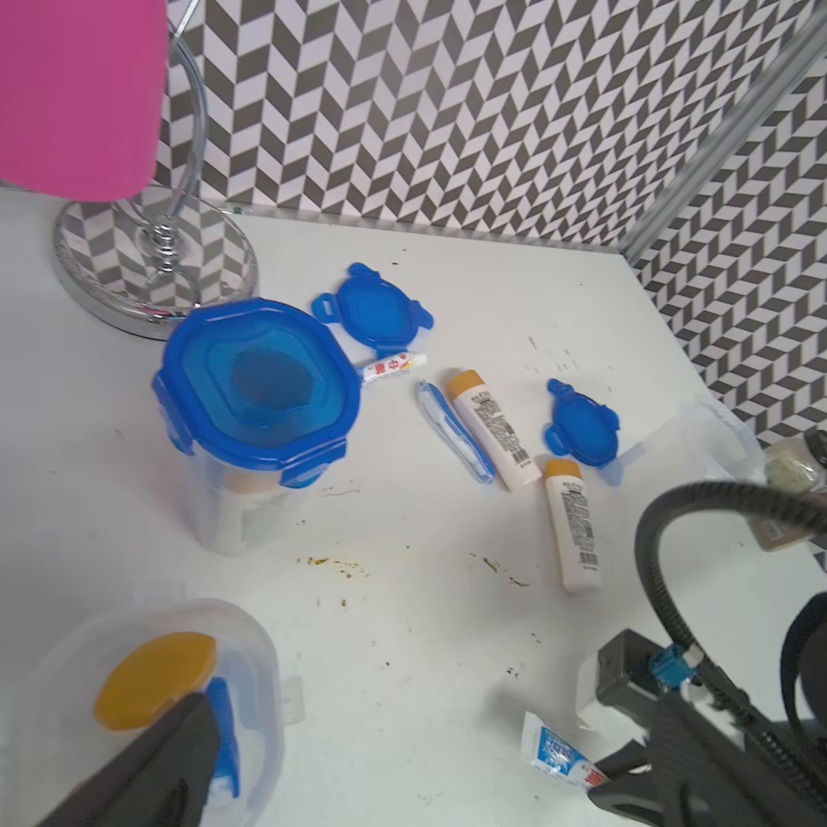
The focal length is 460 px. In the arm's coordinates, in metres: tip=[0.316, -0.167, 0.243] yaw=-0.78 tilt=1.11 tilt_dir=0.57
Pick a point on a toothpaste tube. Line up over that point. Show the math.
Toothpaste tube: pixel (543, 748)
Going straight down, the gripper lands at: (254, 754)
Gap right in the image ≈ 0.174 m
Gap up in the image ≈ 0.006 m
Image right, in the arm's axes = (cos(yaw), sin(yaw)) = (cos(-0.78), sin(-0.78)) = (0.711, -0.703)
Image up, in the arm's axes = (-sin(yaw), cos(yaw)) = (0.703, 0.711)
Move = gap right · image right + gap up · image up = 0.174 · (0.711, -0.703) + 0.006 · (0.703, 0.711) = (0.128, -0.118) m
Target = tip + move = (0.316, -0.167) + (0.128, -0.118) = (0.444, -0.285) m
Distance to move = √(0.128² + (-0.118)²) = 0.174 m
Lined up before moving (within 0.02 m)? 0.174 ≥ 0.02, so no
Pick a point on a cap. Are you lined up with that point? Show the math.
Cap: pixel (561, 466)
Going straight down, the gripper lands at: (254, 754)
Gap right in the image ≈ 0.245 m
Gap up in the image ≈ 0.226 m
Image right, in the arm's axes = (cos(yaw), sin(yaw)) = (cos(-0.78), sin(-0.78)) = (0.711, -0.703)
Image up, in the arm's axes = (-sin(yaw), cos(yaw)) = (0.703, 0.711)
Move = gap right · image right + gap up · image up = 0.245 · (0.711, -0.703) + 0.226 · (0.703, 0.711) = (0.333, -0.012) m
Target = tip + move = (0.316, -0.167) + (0.333, -0.012) = (0.649, -0.179) m
Distance to move = √(0.333² + (-0.012)²) = 0.333 m
Lined up (within 0.02 m)? 0.333 ≥ 0.02, so no
